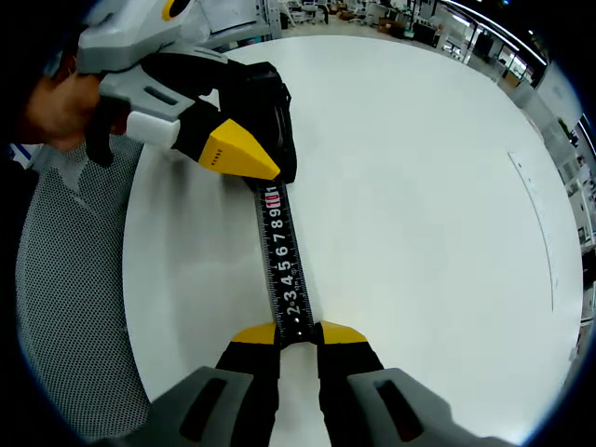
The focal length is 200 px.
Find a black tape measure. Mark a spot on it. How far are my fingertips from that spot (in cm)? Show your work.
Where the fingertips would meet: pixel (307, 320), depth ≈ 12.5 cm
Black tape measure: pixel (291, 306), depth ≈ 11.4 cm
Ahead = object depth − fingertip depth = 11.4 − 12.5 = -1.1 cm
Right of the fingertips ≈ -1.0 cm
Down from the fingertips ≈ -1.5 cm
Distance = √(ahead² + right² + down²) = √((-1.1)² + (-1.0)² + (-1.5)²) = 2.1 cm
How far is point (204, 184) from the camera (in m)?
0.165
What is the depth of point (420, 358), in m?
0.109
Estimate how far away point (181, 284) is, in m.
0.137
